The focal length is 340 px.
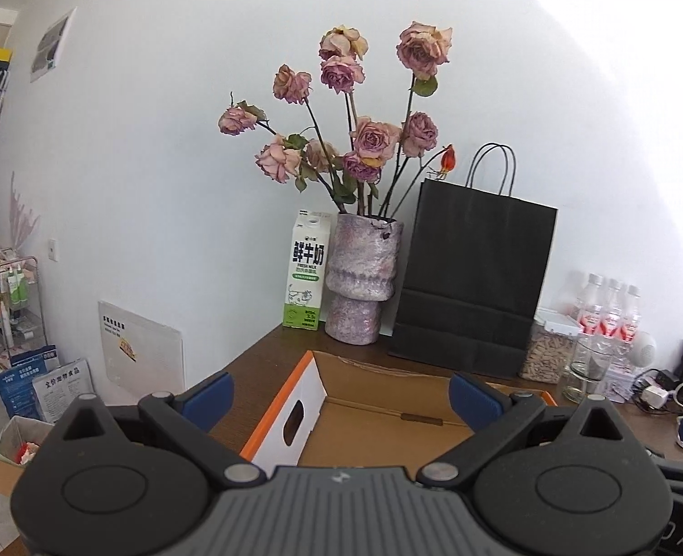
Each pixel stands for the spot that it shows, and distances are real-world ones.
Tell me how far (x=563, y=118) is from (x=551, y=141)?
0.227 feet

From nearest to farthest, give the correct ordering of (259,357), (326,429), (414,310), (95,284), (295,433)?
(295,433), (326,429), (259,357), (414,310), (95,284)

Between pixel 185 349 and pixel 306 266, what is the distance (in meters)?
0.522

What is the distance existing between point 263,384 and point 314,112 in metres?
0.572

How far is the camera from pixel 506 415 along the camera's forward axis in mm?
80

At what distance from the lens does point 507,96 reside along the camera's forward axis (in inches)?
22.89

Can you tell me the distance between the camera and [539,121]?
1.881 ft

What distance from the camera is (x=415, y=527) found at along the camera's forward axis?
0.142ft

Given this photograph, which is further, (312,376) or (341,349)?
(341,349)

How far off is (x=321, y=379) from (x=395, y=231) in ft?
0.992

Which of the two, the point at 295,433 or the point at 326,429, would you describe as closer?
the point at 295,433

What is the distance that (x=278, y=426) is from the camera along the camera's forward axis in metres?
0.292

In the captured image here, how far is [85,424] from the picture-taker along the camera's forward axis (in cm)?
6.9

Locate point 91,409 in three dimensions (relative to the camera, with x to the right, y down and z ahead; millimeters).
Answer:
(-70, 36, 71)

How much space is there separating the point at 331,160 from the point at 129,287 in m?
0.778

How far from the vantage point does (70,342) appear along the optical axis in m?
1.107

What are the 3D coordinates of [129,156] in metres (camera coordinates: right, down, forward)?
(-0.654, -0.381, 0.850)

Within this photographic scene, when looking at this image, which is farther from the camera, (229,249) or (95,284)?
(95,284)

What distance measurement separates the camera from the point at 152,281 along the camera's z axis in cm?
89.9

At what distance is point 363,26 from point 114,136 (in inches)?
32.80

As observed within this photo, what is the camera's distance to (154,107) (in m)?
0.797

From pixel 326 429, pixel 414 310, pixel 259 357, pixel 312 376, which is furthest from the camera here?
pixel 414 310

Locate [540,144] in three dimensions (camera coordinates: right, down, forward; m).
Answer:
(0.417, -0.284, 0.583)
